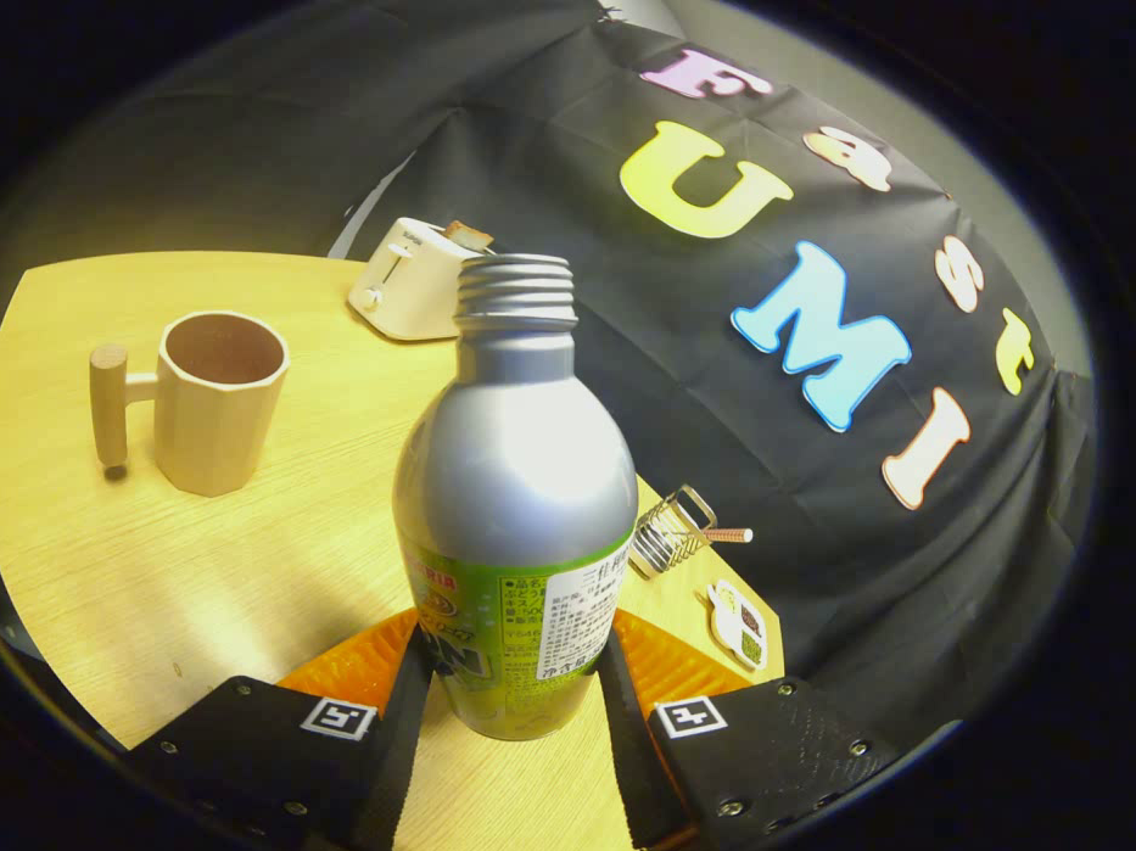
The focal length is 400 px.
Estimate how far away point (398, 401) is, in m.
0.43
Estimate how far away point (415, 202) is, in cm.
79.9
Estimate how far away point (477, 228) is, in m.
0.76
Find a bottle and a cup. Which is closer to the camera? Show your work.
Bottle: at (513, 494), depth ≈ 7.7 cm
Cup: at (216, 442), depth ≈ 18.9 cm
Comparison: 7.7 < 18.9
Closer: bottle
